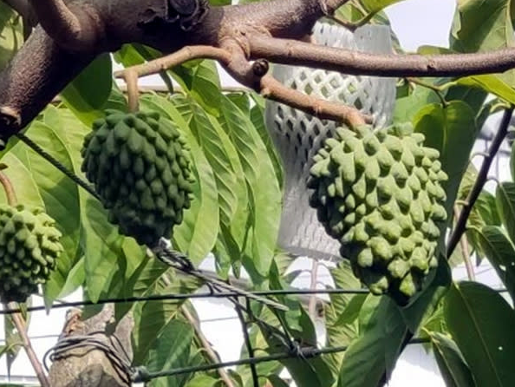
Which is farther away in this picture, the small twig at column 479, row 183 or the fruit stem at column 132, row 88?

the small twig

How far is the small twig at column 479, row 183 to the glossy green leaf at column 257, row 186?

221 millimetres

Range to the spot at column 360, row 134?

1090 millimetres

